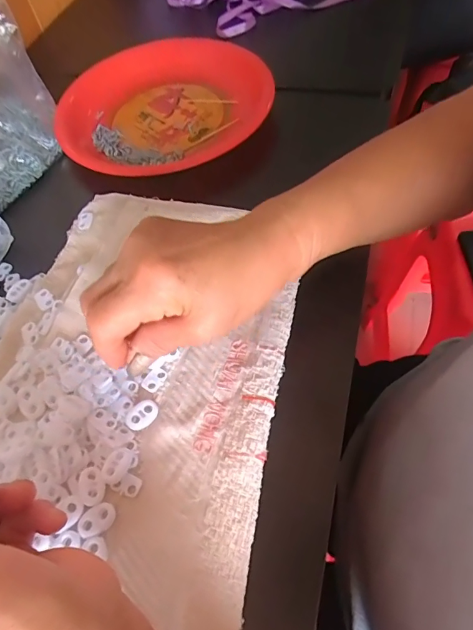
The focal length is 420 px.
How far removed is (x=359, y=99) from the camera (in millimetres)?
467

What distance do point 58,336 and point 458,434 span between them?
0.266 meters

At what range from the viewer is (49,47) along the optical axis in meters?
0.651

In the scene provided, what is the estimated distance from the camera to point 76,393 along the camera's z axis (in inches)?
11.18

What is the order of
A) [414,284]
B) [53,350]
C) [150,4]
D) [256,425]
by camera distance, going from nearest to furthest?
[256,425] < [53,350] < [150,4] < [414,284]

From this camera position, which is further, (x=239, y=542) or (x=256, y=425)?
(x=256, y=425)

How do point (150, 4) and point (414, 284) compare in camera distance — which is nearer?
point (150, 4)

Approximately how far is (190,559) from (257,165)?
468 millimetres

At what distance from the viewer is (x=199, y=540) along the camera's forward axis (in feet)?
0.778

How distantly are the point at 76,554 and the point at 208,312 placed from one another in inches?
5.18

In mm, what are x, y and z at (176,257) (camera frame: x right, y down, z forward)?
(-30, -29, 216)

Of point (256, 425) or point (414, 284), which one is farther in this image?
point (414, 284)

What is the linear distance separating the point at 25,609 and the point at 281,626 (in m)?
0.507

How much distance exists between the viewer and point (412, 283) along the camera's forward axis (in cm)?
103.2

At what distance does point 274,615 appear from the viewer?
548 mm

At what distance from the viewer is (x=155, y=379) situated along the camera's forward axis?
0.964ft

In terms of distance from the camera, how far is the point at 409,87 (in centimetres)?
107.1

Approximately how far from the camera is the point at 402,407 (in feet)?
1.075

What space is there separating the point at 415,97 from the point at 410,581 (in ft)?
3.857

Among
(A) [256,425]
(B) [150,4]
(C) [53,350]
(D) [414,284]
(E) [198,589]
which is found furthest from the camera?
(D) [414,284]

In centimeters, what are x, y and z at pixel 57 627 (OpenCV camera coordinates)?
(-6.4, 11.2, 15.2)

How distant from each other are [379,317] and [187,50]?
2.550 ft

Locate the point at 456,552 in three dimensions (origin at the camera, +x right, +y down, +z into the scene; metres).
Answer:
(0.111, 0.120, 0.214)
